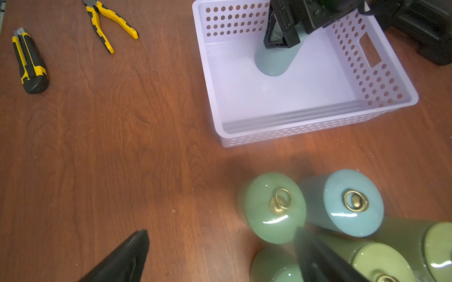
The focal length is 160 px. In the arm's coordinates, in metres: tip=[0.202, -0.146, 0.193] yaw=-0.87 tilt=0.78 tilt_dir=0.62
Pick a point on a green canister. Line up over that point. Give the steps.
Green canister: pixel (270, 200)
Where the gripper would land: (215, 210)
Error right in the image ≈ 0.064 m
Error up in the image ≈ 0.015 m
Image right, in the arm's axes = (cos(yaw), sin(yaw)) = (cos(-0.87), sin(-0.87)) = (0.645, -0.764)
Image up, in the arm's axes = (-sin(yaw), cos(yaw)) = (0.764, 0.645)
Move = error right * image right + error up * image up = 0.064 * (0.645, -0.764) + 0.015 * (0.764, 0.645) = (0.053, -0.039) m
Target = tip + move = (0.202, -0.146) + (0.053, -0.039) = (0.255, -0.185) m
Length of the move = sqrt(0.053^2 + (-0.039)^2) = 0.066 m
Lined up before moving (within 0.02 m)? 0.066 >= 0.02, so no
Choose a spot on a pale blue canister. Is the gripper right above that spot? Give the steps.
Pale blue canister: pixel (342, 197)
Where the gripper would land: (215, 210)
Error right in the image ≈ 0.158 m
Error up in the image ≈ 0.018 m
Image right, in the arm's axes = (cos(yaw), sin(yaw)) = (cos(-0.87), sin(-0.87)) = (0.645, -0.764)
Image up, in the arm's axes = (-sin(yaw), cos(yaw)) = (0.764, 0.645)
Move = error right * image right + error up * image up = 0.158 * (0.645, -0.764) + 0.018 * (0.764, 0.645) = (0.116, -0.109) m
Target = tip + move = (0.202, -0.146) + (0.116, -0.109) = (0.318, -0.255) m
Length of the move = sqrt(0.116^2 + (-0.109)^2) = 0.159 m
Lined up (within 0.02 m)? 0.159 >= 0.02, so no
